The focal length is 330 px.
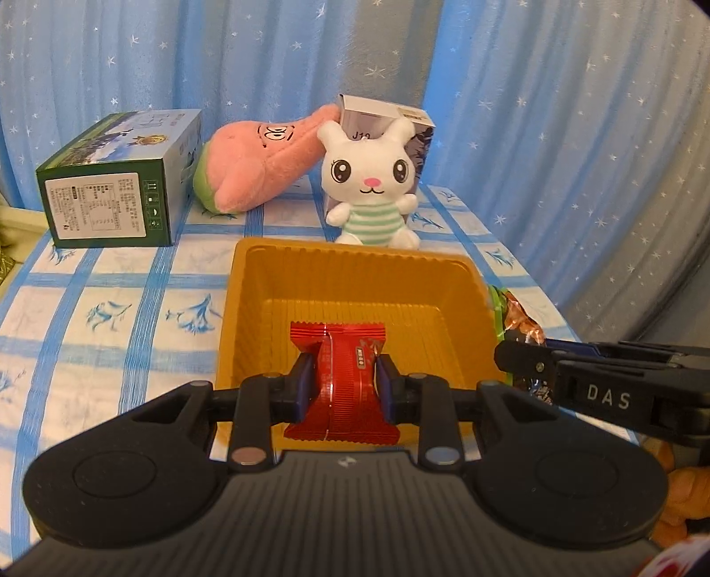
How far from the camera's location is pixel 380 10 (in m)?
0.44

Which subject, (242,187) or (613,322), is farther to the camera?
(613,322)

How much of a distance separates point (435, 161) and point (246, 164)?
46.3 cm

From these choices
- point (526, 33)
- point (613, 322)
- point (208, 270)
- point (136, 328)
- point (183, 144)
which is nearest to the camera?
point (136, 328)

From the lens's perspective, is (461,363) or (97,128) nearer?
(461,363)

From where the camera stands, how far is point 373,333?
0.514 ft

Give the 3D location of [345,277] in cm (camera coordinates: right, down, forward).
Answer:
(-0.1, -0.4, 36.8)

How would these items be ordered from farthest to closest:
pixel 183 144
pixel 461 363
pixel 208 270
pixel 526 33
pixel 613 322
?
pixel 613 322
pixel 526 33
pixel 183 144
pixel 208 270
pixel 461 363

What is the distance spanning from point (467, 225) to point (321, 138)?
0.34 metres

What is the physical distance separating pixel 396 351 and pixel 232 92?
0.62m

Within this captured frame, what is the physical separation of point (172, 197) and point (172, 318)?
0.17 m

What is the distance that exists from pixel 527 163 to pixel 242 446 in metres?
0.81

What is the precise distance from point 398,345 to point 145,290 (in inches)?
11.85

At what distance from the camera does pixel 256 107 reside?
63.0 cm

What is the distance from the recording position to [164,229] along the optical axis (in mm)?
386

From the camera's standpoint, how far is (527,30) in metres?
0.46

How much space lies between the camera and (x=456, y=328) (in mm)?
375

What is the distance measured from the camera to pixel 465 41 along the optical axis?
0.53 metres

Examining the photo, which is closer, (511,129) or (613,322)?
(511,129)

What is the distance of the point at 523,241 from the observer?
2.532 feet

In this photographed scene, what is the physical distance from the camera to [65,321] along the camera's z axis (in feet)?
0.91

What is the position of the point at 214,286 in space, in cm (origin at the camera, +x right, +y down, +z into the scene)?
(-15.6, 0.7, 37.0)

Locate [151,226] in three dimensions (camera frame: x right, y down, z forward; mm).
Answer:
(-256, -71, 377)
